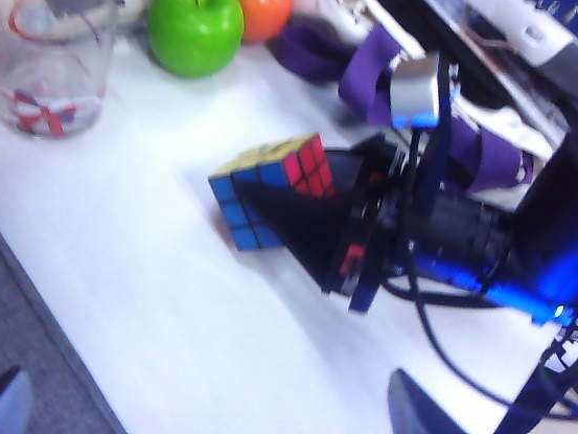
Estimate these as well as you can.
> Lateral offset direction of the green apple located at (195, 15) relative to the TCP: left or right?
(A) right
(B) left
B
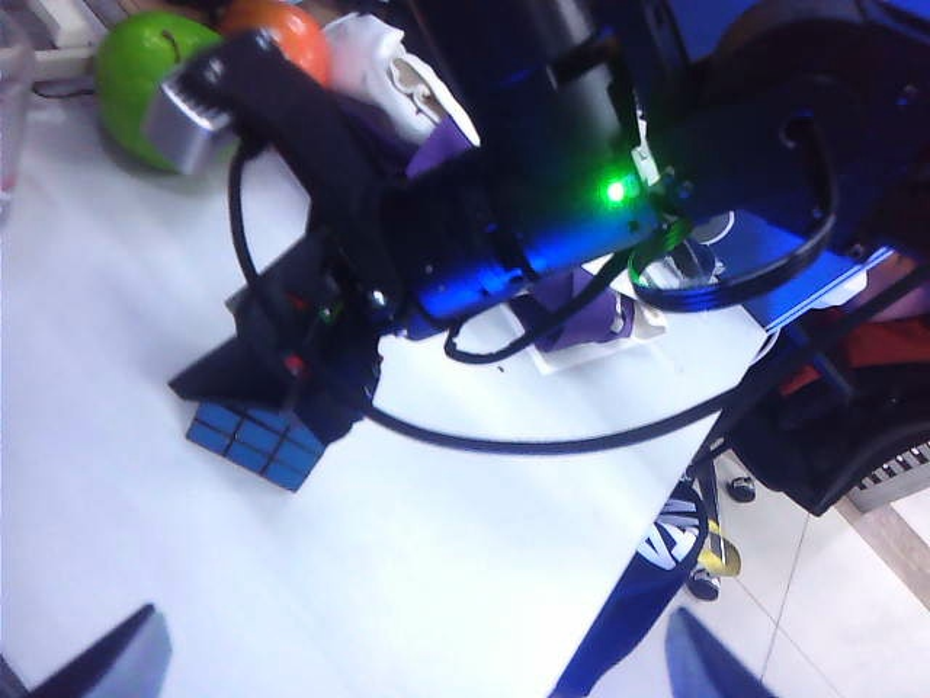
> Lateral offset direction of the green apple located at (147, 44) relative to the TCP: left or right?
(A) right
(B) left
B
